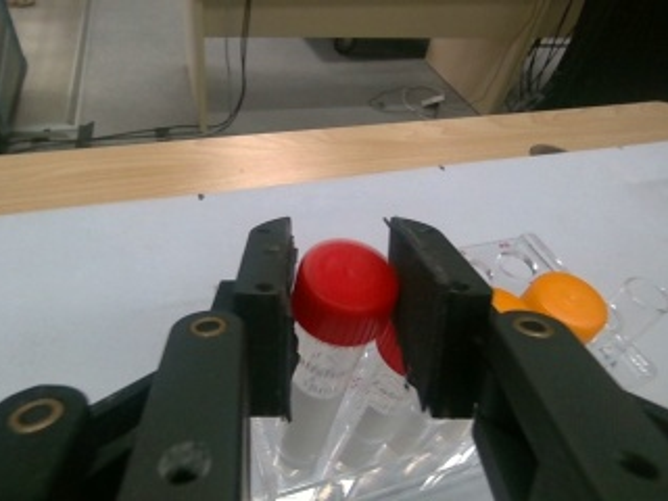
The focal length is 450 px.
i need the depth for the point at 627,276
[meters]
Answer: About 0.328 m.
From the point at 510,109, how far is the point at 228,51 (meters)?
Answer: About 1.227 m.
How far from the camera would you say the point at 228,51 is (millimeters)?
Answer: About 2009 mm.
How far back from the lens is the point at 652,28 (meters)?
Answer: About 1.166 m.
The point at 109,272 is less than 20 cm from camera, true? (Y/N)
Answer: N.
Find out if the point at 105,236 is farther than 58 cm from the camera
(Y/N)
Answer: N.
